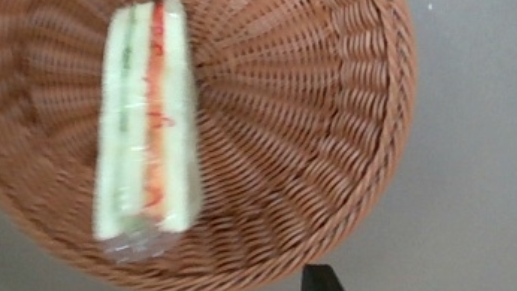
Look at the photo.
I need the width of the sandwich at x=145, y=127. (in metres)
=> 0.056
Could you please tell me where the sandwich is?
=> The sandwich is in the brown woven basket.
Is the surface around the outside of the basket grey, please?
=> Yes, the surface around it is grey.
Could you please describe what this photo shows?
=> A round, brown woven basket rests on a plain grey surface, seen from above. Inside it is a long wrapped sandwich with white bread and layers of red, orange and green filling. A small dark object shows at the bottom edge of the picture.
Measure the sandwich at x=145, y=127 for me, longest side. (in metres)
=> 0.158
